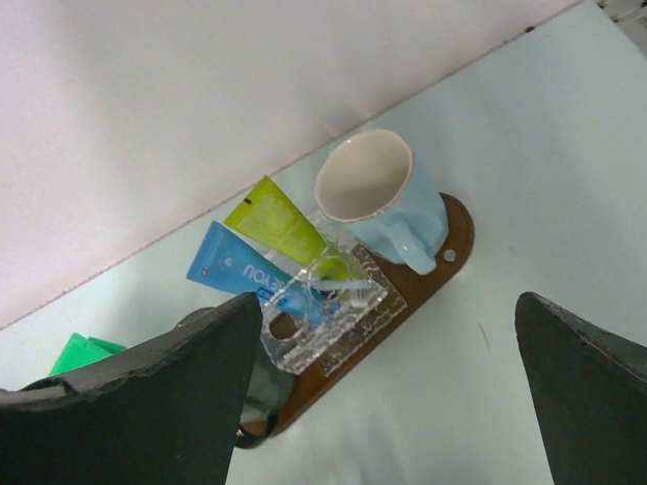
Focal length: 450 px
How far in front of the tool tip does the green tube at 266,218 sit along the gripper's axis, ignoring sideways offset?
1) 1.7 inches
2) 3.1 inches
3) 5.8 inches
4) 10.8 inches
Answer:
3) 5.8 inches
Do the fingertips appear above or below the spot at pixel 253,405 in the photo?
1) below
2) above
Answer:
2) above
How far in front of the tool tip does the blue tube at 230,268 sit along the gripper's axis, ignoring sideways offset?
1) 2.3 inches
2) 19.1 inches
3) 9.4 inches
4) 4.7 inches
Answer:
4) 4.7 inches
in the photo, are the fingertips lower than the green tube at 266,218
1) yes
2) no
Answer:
1) yes
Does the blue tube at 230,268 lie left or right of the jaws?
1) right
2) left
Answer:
2) left
